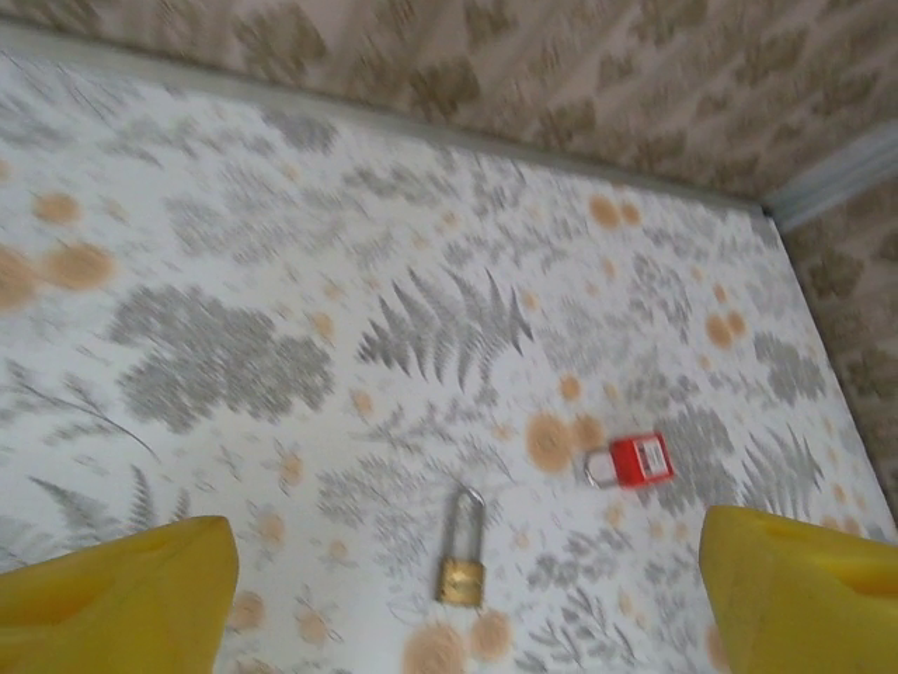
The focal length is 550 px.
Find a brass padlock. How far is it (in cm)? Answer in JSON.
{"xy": [459, 589], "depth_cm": 33.6}
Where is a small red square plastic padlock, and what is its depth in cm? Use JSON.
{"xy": [640, 459], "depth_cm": 43.9}
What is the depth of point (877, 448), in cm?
69.0
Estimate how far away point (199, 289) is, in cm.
33.8
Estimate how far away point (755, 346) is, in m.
0.62
